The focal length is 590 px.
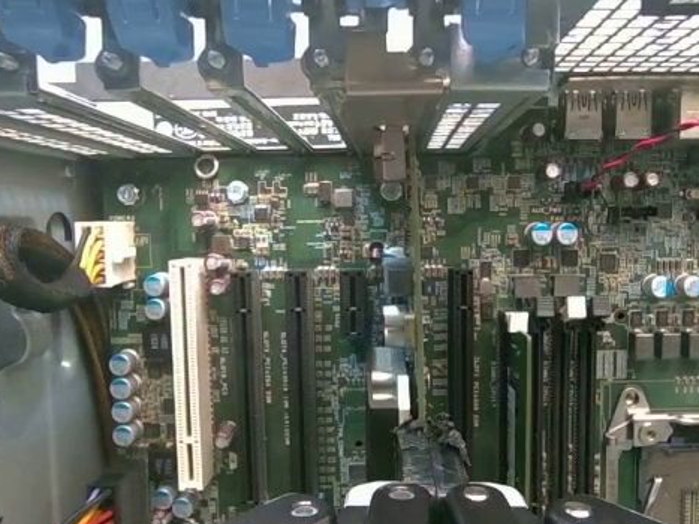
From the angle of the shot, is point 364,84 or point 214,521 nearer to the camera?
point 364,84

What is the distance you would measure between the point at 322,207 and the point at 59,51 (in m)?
0.124

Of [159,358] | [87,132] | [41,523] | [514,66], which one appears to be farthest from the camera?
[159,358]

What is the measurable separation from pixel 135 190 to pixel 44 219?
0.113ft

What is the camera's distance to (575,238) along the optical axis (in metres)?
0.214

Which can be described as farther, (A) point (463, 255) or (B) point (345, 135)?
(A) point (463, 255)

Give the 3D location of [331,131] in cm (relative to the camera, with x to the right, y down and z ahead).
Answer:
(-0.6, -4.3, 19.7)

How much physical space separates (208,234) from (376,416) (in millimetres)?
108

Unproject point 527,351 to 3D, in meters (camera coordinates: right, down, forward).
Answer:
(0.061, 0.030, 0.197)

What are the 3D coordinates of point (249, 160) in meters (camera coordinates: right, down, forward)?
(-0.038, -0.038, 0.228)

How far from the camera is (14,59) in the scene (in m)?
0.119

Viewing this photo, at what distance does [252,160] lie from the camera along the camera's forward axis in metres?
0.228

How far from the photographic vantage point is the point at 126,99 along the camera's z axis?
0.425 feet

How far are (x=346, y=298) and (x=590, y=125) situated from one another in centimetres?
10.9

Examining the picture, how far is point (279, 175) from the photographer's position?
22.8cm

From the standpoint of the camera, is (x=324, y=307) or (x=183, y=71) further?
(x=324, y=307)

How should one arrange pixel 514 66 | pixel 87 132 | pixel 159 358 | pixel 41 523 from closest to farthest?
pixel 514 66, pixel 87 132, pixel 41 523, pixel 159 358

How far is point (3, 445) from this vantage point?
0.187 m

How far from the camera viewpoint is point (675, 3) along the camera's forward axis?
0.291 ft

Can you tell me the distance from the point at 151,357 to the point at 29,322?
5.2cm

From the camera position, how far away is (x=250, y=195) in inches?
9.01

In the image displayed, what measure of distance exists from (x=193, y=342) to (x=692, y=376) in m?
0.192

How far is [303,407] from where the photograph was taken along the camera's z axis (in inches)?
9.08
